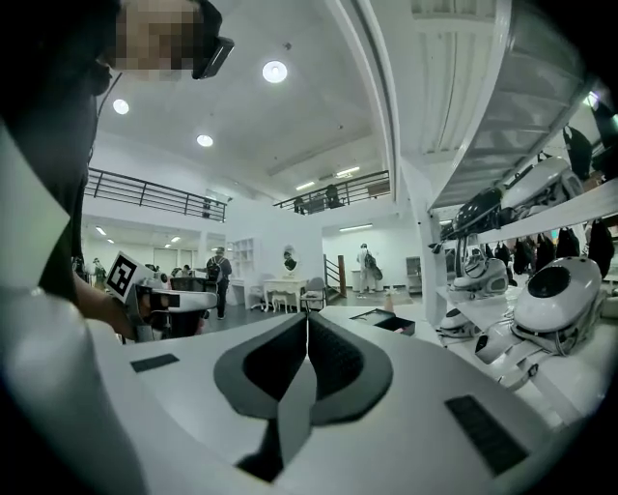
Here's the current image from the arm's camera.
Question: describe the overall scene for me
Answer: A fisheye view from a gripper inside a large white room with a railed upper level and round ceiling lights. A person leans in on the left holding a device with a black and white square marker, and other people stand in the background. Shelves on the right hold white and black equipment.

Question: is the white table at column 348, row 312 closer than 1.7 metres to the camera
Write 1 for yes and 0 for no.
Answer: 1

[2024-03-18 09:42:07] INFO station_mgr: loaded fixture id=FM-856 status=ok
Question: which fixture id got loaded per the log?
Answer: The log shows fixture id FM-856 was loaded.

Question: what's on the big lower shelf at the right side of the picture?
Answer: A white, rounded device with a black circular panel

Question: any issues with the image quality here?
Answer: Strong fisheye distortion with dark corners, and the background looks soft.

